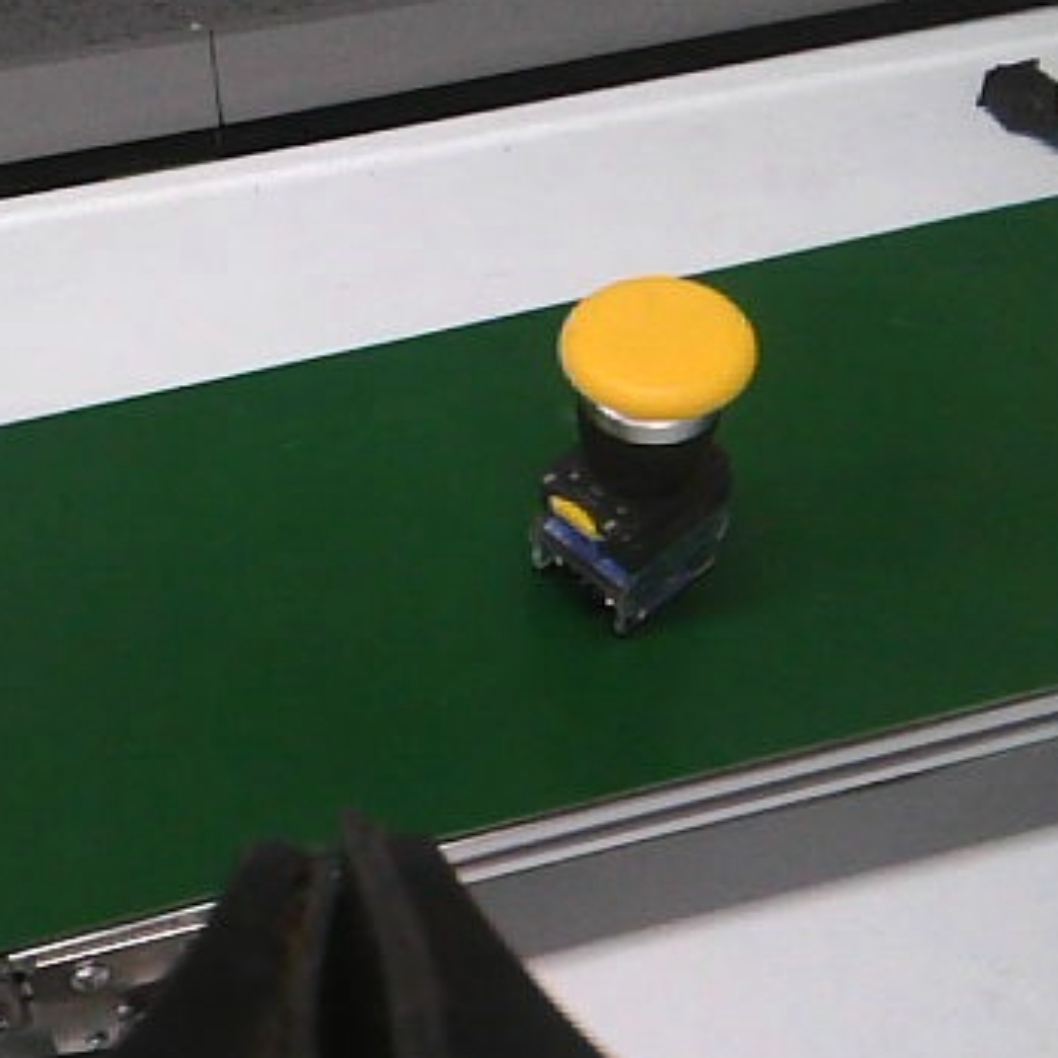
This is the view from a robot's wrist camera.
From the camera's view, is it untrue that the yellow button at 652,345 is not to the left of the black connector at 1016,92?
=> Yes.
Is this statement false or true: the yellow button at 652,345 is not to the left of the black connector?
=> False.
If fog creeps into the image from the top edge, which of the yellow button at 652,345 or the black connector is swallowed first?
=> The black connector.
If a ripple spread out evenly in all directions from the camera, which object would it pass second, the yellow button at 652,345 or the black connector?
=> The black connector.
